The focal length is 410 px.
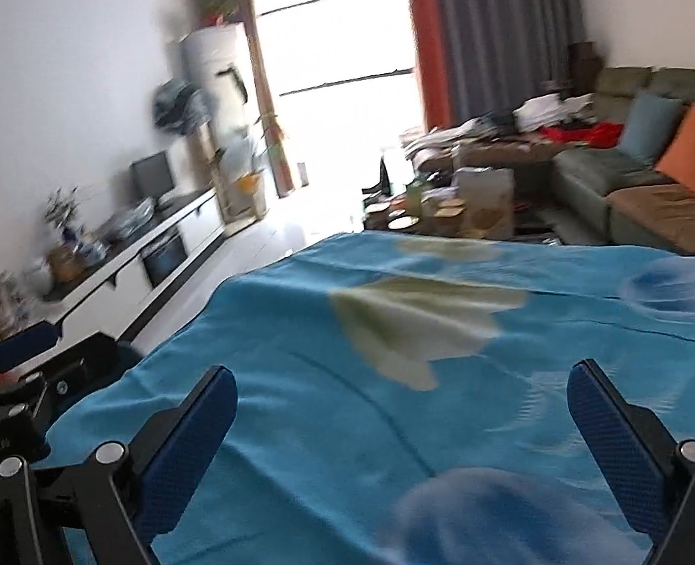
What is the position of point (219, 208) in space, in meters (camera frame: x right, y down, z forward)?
(-1.023, -0.568, 3.089)

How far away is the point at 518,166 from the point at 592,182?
563mm

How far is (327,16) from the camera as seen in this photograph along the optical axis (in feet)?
10.74

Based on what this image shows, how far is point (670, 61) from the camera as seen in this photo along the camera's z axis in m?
1.62

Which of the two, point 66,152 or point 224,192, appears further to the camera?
point 224,192

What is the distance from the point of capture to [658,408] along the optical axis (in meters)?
0.17

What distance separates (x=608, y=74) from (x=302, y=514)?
10.321ft

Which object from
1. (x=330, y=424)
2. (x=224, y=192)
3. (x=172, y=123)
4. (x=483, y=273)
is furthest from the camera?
(x=224, y=192)

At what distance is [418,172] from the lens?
222.0cm

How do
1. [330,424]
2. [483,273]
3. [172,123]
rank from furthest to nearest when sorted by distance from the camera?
[172,123] > [483,273] > [330,424]

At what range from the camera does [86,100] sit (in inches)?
75.97

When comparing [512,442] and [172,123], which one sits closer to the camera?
[512,442]

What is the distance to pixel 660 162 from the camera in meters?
1.41

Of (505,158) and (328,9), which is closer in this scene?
(505,158)

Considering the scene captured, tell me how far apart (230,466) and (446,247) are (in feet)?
0.99

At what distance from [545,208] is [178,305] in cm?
206.4

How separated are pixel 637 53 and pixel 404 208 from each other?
2394mm

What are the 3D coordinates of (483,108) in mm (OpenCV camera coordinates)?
(1166, -1523, 3200)

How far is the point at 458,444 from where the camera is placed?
0.20m

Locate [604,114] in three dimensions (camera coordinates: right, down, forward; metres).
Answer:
(1.645, -1.083, 2.098)

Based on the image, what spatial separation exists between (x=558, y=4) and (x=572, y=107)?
127.7 cm

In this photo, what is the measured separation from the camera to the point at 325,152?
393.5cm

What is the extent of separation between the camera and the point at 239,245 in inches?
112.18
